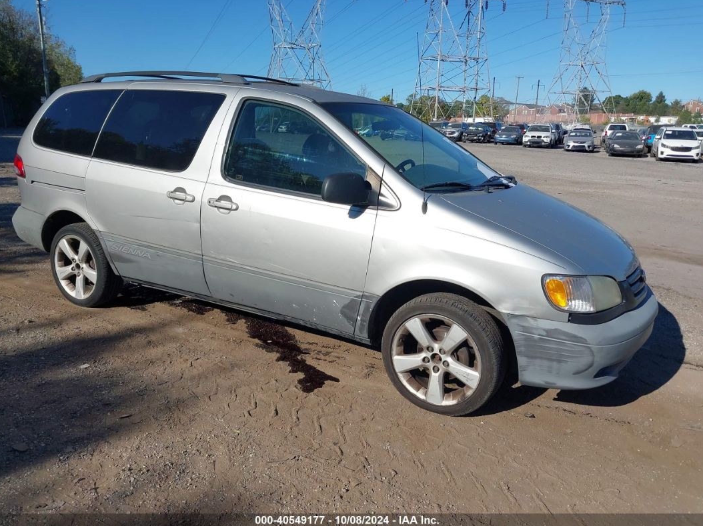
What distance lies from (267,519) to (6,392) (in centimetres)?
206

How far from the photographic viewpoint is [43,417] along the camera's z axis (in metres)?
3.33

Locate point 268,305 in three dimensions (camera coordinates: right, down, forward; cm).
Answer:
(-59, 31, 408)

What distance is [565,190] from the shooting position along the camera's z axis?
14.5 m

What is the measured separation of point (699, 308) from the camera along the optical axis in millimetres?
5582

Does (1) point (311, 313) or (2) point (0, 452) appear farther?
(1) point (311, 313)

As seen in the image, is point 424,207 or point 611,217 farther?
point 611,217

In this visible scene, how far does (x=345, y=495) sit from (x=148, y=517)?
36.2 inches

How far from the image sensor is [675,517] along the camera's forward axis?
275 centimetres

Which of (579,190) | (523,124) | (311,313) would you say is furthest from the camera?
(523,124)

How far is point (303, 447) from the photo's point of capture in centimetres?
318

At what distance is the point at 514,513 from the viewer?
274cm

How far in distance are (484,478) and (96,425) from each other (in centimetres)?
219

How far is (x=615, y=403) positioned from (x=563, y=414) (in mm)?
438

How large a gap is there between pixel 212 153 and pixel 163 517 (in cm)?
249

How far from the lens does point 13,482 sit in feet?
9.04

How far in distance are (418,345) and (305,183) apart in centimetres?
131

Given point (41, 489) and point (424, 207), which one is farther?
point (424, 207)

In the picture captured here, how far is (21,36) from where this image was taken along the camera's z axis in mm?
52994

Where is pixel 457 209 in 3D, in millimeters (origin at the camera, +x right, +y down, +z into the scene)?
(643, -325, 3468)

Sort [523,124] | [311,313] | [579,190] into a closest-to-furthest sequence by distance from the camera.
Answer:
[311,313] → [579,190] → [523,124]

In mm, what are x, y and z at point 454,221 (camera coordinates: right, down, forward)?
(613, -250, 3391)

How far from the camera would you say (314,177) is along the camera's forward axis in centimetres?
381
